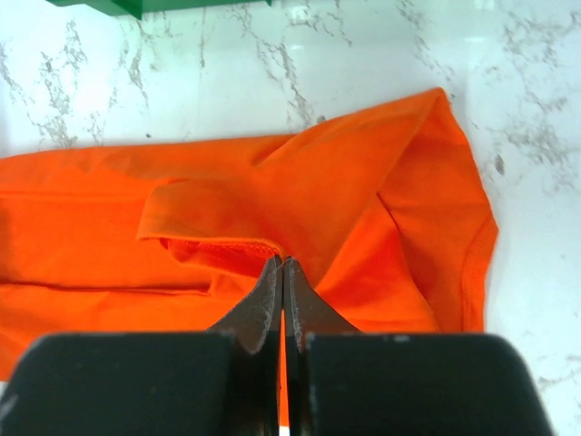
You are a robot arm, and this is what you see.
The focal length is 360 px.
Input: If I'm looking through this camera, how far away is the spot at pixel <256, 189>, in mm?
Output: 265
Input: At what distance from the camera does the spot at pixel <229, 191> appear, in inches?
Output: 10.5
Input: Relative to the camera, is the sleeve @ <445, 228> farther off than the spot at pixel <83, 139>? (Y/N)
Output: N.
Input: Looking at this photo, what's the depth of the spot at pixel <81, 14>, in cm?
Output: 34.6
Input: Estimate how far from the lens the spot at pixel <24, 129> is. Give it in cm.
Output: 38.1
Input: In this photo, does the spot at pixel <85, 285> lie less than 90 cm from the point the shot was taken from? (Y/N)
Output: Y.
